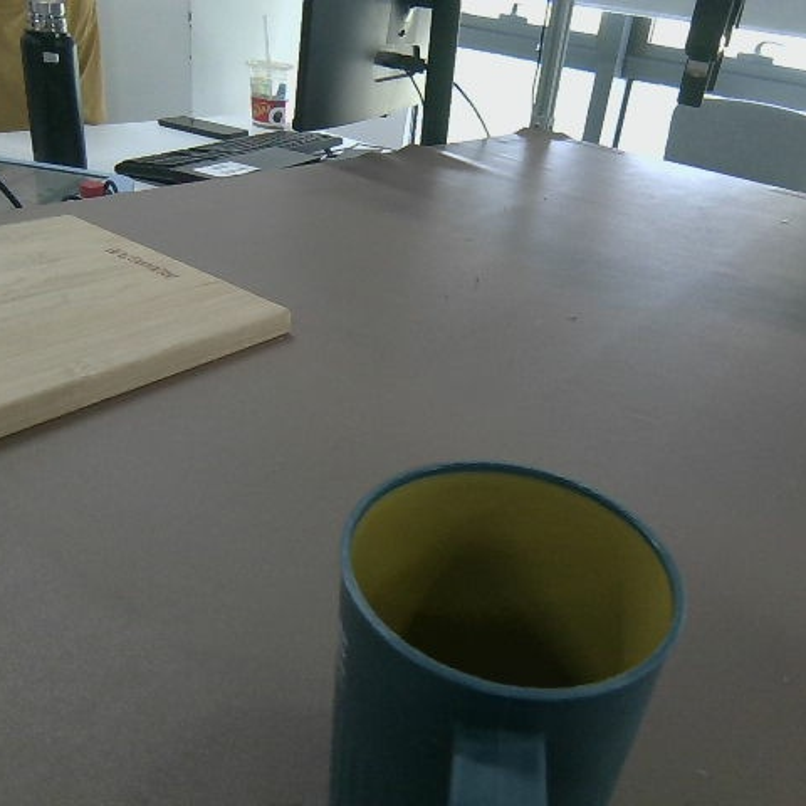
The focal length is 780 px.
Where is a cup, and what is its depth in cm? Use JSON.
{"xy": [512, 605], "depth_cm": 23.3}
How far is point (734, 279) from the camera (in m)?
0.749
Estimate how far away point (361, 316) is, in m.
0.552
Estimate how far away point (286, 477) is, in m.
0.369
